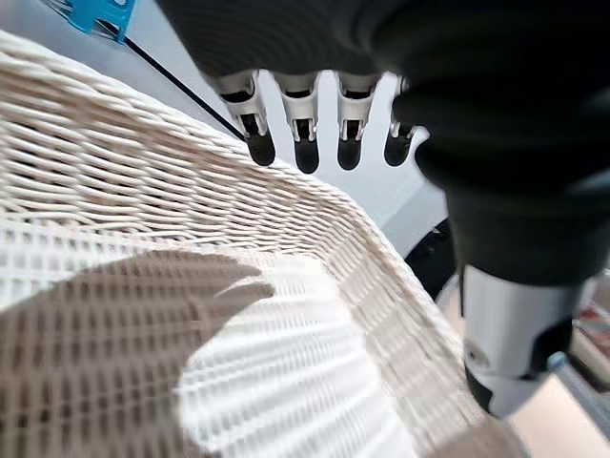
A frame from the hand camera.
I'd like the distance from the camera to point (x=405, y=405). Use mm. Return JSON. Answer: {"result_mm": 245}
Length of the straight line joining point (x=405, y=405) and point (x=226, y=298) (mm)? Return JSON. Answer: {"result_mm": 170}
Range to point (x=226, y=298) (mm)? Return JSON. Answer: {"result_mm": 206}
